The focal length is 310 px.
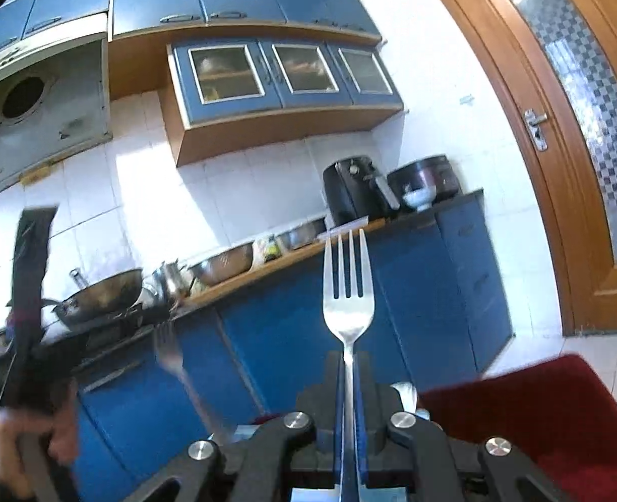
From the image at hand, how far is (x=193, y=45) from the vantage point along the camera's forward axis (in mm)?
938

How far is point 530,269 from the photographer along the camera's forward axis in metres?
1.17

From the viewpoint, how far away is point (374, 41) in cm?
139.0

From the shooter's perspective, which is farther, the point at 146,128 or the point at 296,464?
the point at 146,128

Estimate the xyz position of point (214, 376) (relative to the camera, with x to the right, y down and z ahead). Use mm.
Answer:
(-219, 276, 639)

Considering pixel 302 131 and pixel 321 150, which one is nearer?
pixel 302 131

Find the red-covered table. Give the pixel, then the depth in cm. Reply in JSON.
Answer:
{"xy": [571, 436], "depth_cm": 17.8}

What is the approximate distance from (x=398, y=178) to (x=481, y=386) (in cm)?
113.9

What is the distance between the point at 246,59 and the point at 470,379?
1.60 metres

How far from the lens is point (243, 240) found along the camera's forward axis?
1.26 meters

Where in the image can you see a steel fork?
(346, 299)

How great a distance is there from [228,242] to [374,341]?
0.70 meters

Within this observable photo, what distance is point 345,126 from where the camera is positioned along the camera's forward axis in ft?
5.02

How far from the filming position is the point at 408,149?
155.9cm

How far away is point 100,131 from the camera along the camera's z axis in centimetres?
94.6

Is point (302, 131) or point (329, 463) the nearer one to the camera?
point (329, 463)

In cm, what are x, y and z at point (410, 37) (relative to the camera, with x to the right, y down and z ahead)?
(48.2, -113.8, 127.7)

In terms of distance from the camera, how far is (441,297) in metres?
1.05

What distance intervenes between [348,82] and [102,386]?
144.9cm
